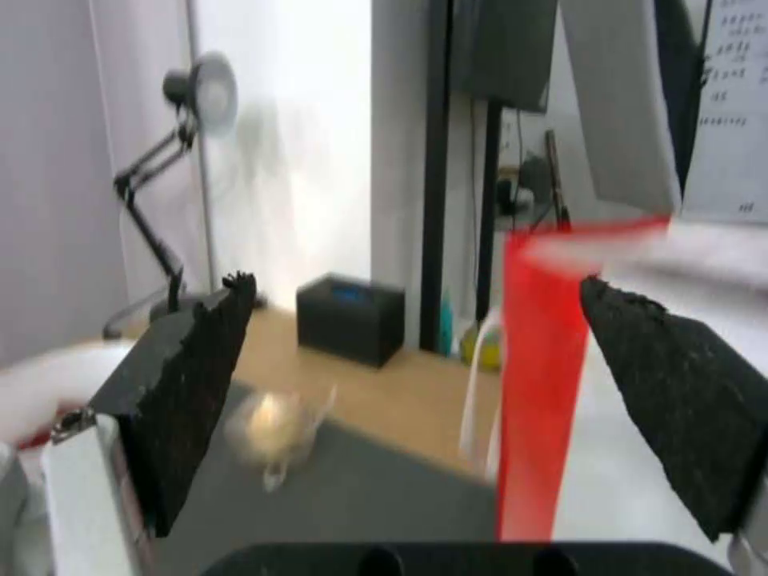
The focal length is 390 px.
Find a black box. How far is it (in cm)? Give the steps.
Position in the image: (348, 317)
Edge pixels: (296, 308), (404, 330)
Span in the image = √((404 − 296)² + (330 − 308)²) = 110 px
Real span ≈ 23.3 cm
Distance from the camera = focal length × real span ÷ span in the image = 390 × 23.3 ÷ 110 = 82.6 cm
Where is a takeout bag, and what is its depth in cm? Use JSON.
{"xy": [540, 383], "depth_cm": 21.6}
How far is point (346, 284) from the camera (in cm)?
86.7
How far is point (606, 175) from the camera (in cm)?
170.1
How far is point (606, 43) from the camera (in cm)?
143.8
